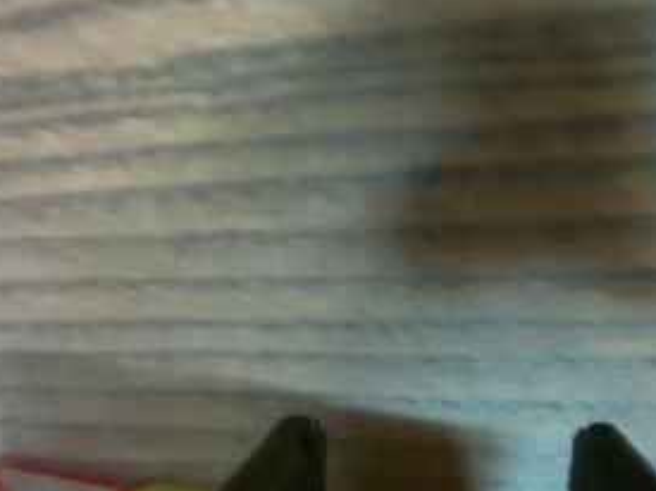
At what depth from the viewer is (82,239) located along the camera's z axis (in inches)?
5.61

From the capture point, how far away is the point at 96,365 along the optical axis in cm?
14.8

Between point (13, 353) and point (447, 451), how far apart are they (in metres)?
0.08

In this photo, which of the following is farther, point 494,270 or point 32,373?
point 32,373

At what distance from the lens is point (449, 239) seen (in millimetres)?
120

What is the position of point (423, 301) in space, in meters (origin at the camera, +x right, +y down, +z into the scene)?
(0.016, 0.009, 0.124)

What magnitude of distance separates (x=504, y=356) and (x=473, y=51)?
0.158ft

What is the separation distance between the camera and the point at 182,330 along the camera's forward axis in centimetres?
14.0

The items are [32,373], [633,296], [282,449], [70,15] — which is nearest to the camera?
[282,449]

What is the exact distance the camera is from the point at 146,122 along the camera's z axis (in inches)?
5.23

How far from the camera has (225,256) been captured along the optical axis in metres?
0.13

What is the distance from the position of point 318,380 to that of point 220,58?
5.5 centimetres

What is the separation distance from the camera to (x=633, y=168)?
0.11 m

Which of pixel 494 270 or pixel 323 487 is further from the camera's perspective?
pixel 494 270

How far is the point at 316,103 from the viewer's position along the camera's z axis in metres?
0.12

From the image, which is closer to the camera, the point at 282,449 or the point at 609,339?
the point at 282,449

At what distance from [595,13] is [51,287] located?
10.3 cm

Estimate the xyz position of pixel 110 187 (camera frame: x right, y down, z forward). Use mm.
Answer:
(-35, -10, 138)

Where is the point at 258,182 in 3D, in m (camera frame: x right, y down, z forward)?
(-0.010, -0.010, 0.129)

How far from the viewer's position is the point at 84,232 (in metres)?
0.14

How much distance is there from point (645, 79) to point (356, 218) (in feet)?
0.16

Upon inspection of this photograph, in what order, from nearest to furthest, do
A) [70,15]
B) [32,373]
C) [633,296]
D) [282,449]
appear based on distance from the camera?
1. [282,449]
2. [633,296]
3. [70,15]
4. [32,373]

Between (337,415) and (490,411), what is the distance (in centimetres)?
2.6
